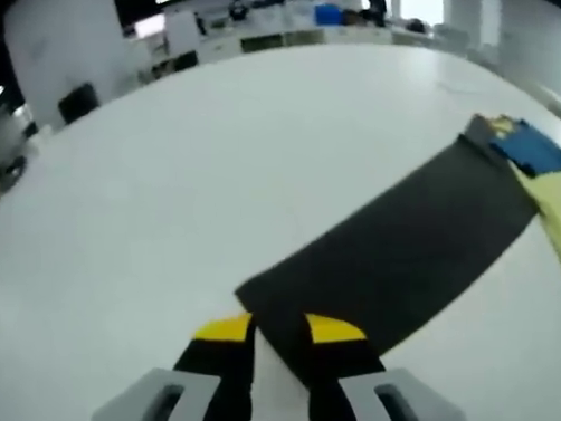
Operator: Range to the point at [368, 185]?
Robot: The point at [368, 185] sits about 8 in away.
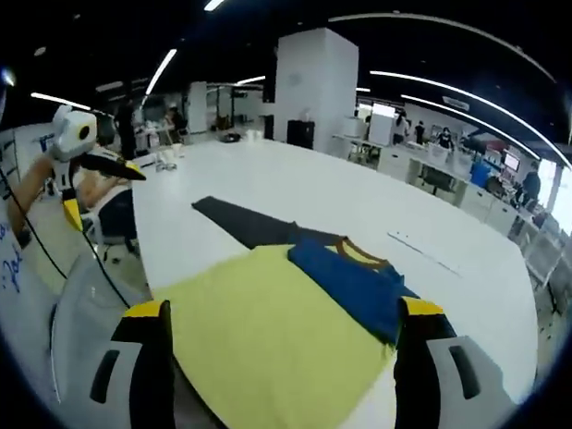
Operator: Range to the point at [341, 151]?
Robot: The point at [341, 151] sits about 127 in away.
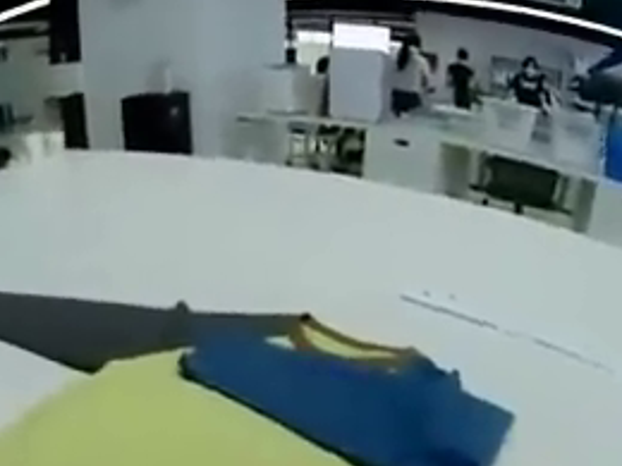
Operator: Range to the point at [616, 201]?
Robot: The point at [616, 201] sits about 82 in away.
